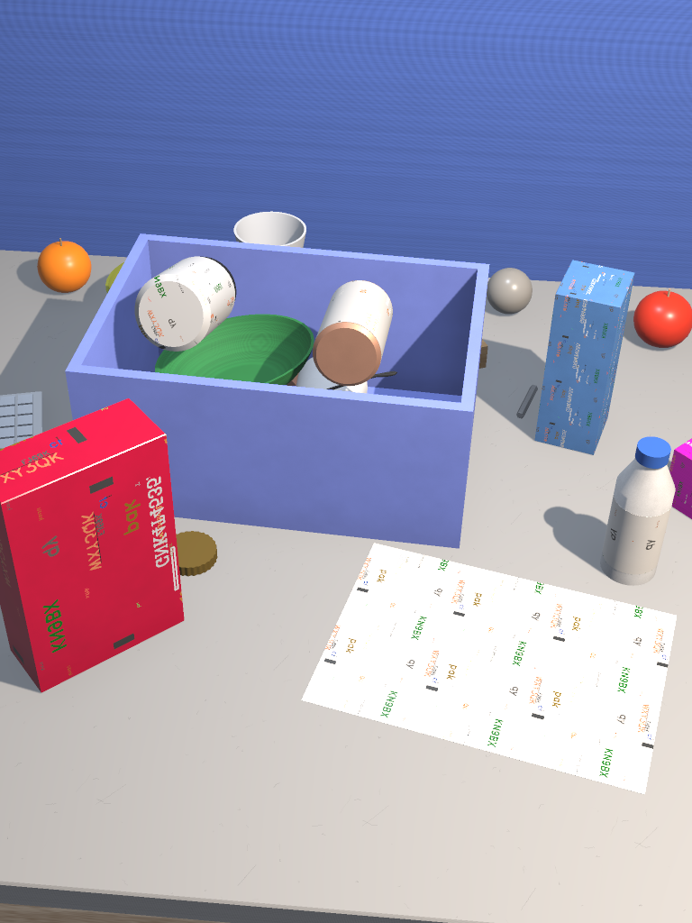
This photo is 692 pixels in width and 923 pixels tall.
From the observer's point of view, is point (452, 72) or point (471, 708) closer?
point (471, 708)

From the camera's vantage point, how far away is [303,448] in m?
1.189

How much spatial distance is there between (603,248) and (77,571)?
3.724 ft

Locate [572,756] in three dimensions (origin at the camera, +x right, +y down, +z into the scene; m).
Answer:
(0.189, 0.246, 1.050)

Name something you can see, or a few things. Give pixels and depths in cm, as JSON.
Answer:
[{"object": "jar", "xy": [185, 303], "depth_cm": 121.9}]

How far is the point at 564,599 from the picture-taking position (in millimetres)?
1190

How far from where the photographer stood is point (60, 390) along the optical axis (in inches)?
56.38

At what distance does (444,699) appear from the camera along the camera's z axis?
3.594 feet

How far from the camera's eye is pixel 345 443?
1.178 meters

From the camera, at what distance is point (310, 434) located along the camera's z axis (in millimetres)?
1178

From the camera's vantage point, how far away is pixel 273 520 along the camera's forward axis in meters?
1.254

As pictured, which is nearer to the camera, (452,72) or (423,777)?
(423,777)

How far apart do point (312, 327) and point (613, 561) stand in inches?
16.98

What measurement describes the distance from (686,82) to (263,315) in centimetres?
77.0

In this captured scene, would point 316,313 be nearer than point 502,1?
Yes

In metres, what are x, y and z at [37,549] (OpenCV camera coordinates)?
(-0.245, 0.070, 1.001)

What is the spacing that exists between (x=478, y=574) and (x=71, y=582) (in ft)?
1.291

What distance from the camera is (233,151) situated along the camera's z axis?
72.95 inches
